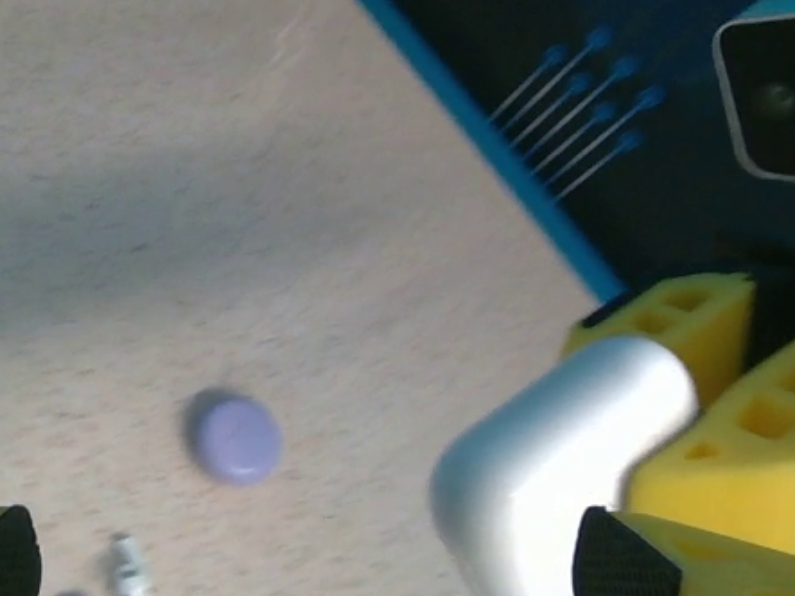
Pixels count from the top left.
Operator: Suppose the case located at (562, 471) gets nudged to the left in the picture; would it end up more centred?
a. yes b. no
Robot: a
Operator: From which side should air be blown at the disc to move it toward the photo's middle, left or right?
a. right b. left
Robot: b
